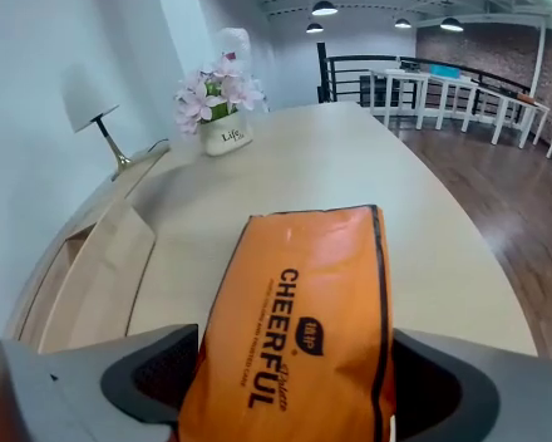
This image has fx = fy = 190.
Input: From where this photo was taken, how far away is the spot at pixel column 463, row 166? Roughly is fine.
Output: 1.33 meters
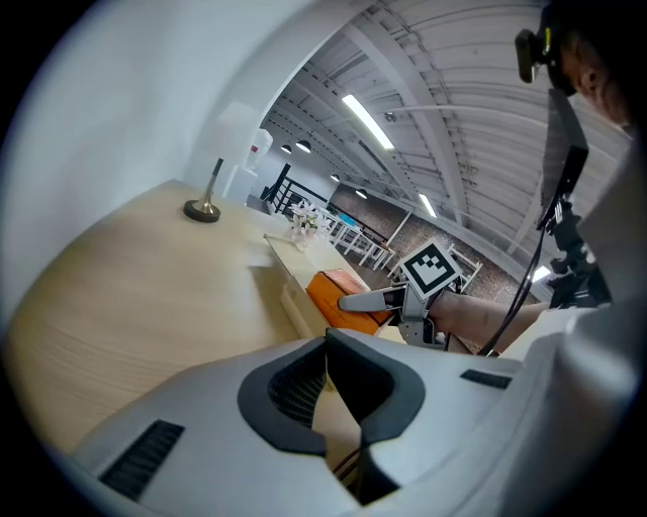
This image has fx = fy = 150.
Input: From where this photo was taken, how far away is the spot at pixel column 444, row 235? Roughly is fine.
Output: 3.86 meters
